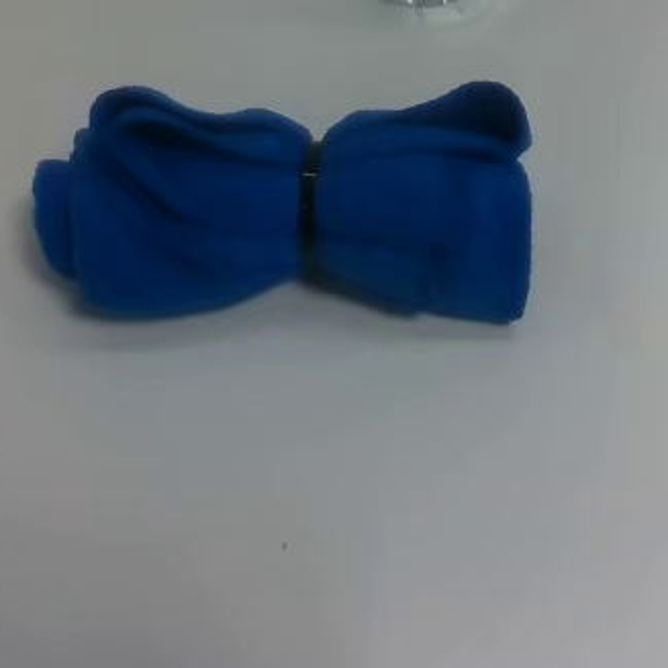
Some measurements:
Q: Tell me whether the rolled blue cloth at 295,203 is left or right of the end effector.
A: Hmm, left.
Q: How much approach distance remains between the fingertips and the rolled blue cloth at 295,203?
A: Looks like 0.268 m.
